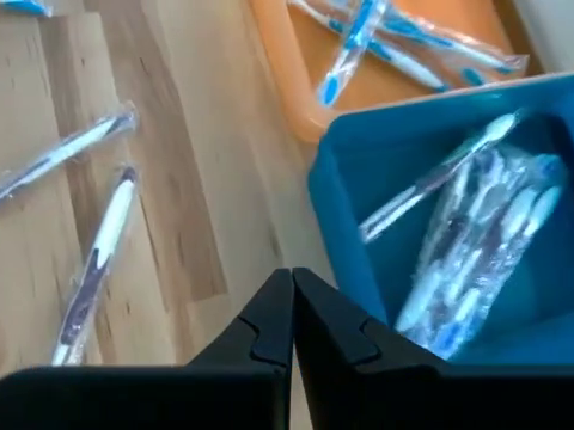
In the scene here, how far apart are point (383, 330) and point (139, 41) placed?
293 mm

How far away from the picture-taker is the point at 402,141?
1.020 ft

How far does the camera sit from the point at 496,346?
29.0cm

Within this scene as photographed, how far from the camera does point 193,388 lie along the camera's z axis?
0.111 ft

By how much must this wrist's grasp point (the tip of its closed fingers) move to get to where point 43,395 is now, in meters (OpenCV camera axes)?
(-0.024, -0.002, -0.077)

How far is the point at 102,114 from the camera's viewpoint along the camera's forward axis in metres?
0.26

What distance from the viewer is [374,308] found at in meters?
0.23

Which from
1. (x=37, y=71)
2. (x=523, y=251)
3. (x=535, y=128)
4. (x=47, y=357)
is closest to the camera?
(x=47, y=357)

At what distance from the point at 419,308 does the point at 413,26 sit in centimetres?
23.5

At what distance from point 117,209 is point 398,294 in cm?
20.5

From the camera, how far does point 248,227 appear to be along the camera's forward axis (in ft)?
0.90

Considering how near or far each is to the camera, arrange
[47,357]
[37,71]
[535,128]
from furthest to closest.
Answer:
1. [535,128]
2. [37,71]
3. [47,357]

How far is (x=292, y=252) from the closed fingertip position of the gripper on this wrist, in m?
0.17

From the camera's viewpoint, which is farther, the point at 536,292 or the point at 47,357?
the point at 536,292

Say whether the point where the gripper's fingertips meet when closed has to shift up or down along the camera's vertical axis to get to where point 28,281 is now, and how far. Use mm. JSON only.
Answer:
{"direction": "down", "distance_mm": 23}

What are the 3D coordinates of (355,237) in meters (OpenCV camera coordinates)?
(0.039, 0.013, 0.224)

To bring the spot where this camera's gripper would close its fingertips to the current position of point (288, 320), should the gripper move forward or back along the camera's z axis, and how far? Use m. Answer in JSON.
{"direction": "back", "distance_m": 0.037}

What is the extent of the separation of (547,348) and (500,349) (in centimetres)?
2.8

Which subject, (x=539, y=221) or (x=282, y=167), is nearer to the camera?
(x=282, y=167)

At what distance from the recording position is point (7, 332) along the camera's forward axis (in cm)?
21.9

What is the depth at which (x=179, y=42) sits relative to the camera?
293mm

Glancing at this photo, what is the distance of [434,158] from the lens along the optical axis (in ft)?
1.07

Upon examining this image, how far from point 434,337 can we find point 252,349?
219 millimetres

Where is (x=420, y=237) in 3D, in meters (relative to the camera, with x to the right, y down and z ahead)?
(0.100, 0.017, 0.302)

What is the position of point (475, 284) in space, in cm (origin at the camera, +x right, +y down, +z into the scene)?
(12.8, 4.8, 27.3)

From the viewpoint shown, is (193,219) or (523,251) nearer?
(193,219)

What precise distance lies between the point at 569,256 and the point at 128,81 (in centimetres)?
37.7
